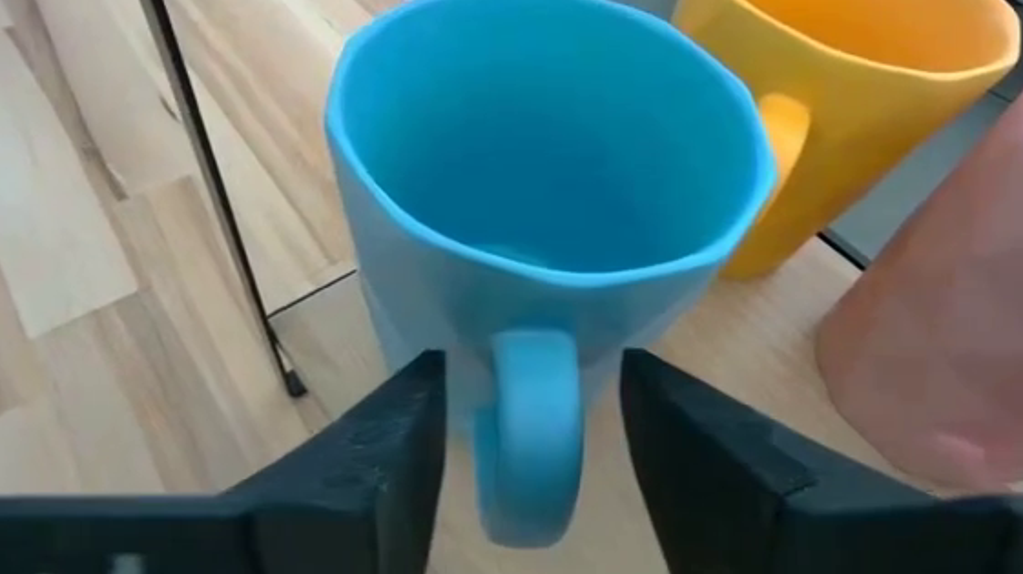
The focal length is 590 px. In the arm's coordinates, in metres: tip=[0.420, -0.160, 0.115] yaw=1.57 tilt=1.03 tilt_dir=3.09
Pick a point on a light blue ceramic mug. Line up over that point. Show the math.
Light blue ceramic mug: pixel (542, 285)
Where the gripper would land: (543, 369)
Error right in the image ≈ -0.004 m
Error up in the image ≈ 0.002 m
Image right, in the arm's axes = (cos(yaw), sin(yaw)) = (cos(1.57), sin(1.57)) = (0.001, 1.000)
Image up, in the arm's axes = (-sin(yaw), cos(yaw)) = (-1.000, 0.001)
Move = error right * image right + error up * image up = -0.004 * (0.001, 1.000) + 0.002 * (-1.000, 0.001) = (-0.002, -0.004) m
New position = tip + move = (0.420, -0.160) + (-0.002, -0.004) = (0.418, -0.164) m
Length of the move = sqrt((-0.002)^2 + (-0.004)^2) = 0.004 m
Lined up before moving (within 0.02 m)? 0.004 < 0.02, so yes
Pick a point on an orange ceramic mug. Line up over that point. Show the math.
Orange ceramic mug: pixel (854, 64)
Where the gripper would land: (543, 369)
Error right in the image ≈ 0.075 m
Error up in the image ≈ 0.072 m
Image right, in the arm's axes = (cos(yaw), sin(yaw)) = (cos(1.57), sin(1.57)) = (0.001, 1.000)
Image up, in the arm's axes = (-sin(yaw), cos(yaw)) = (-1.000, 0.001)
Move = error right * image right + error up * image up = 0.075 * (0.001, 1.000) + 0.072 * (-1.000, 0.001) = (-0.072, 0.075) m
New position = tip + move = (0.420, -0.160) + (-0.072, 0.075) = (0.348, -0.085) m
Length of the move = sqrt((-0.072)^2 + 0.075^2) = 0.104 m
Lined up before moving (within 0.02 m)? 0.104 >= 0.02, so no
